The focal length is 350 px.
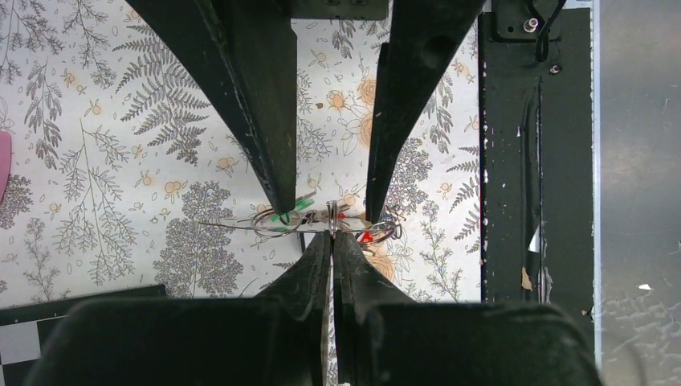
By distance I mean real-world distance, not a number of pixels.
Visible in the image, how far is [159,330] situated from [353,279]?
0.063 meters

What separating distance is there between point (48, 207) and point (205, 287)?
0.586ft

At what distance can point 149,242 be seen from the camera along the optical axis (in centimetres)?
35.1

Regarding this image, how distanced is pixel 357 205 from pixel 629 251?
301 millimetres

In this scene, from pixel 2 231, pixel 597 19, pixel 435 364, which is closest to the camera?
pixel 435 364

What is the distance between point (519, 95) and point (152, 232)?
16.20 inches

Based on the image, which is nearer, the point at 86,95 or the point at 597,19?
the point at 86,95

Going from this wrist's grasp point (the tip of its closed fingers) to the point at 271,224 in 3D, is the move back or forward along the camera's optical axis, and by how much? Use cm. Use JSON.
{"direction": "forward", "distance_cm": 20.8}

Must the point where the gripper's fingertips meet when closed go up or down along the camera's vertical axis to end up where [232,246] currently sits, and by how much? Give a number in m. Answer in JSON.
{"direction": "down", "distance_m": 0.032}

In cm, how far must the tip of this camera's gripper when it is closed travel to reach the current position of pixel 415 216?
22.9

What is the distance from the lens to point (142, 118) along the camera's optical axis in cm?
35.1

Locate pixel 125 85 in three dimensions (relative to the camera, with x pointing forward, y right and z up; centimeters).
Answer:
(35.1, -22.2, 11.4)

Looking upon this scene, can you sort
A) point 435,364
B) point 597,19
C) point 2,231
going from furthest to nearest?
point 597,19
point 2,231
point 435,364

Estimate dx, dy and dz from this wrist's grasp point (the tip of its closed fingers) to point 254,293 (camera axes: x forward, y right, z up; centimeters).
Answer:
(20.7, -8.9, -8.1)

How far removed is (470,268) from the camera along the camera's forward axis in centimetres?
36.6

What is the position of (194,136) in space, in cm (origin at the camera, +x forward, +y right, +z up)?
(35.4, -15.2, 6.2)

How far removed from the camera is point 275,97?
4.73 inches

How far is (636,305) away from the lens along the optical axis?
372mm

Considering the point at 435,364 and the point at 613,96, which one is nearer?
the point at 435,364

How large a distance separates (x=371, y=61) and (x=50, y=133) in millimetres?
337

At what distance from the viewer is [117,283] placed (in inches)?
13.75

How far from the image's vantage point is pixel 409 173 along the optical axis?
364 millimetres

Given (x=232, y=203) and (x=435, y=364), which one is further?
(x=232, y=203)

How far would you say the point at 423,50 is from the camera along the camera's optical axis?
0.079 meters

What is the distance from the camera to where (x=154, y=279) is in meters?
0.351

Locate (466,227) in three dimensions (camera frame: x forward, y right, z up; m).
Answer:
(0.367, 0.132, -0.032)

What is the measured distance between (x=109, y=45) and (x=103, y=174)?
0.133m
